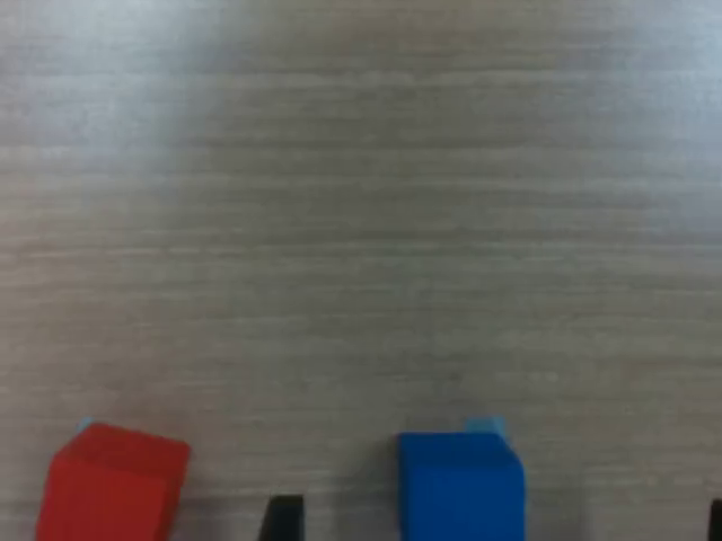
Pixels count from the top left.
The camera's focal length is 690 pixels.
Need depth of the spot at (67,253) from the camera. The spot at (67,253) lies at roughly 17.0 cm from the camera.
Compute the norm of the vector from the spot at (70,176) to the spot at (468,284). The vector from the spot at (70,176) to the spot at (468,284) has a length of 10.1 cm.
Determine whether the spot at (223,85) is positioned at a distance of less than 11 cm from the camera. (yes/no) no
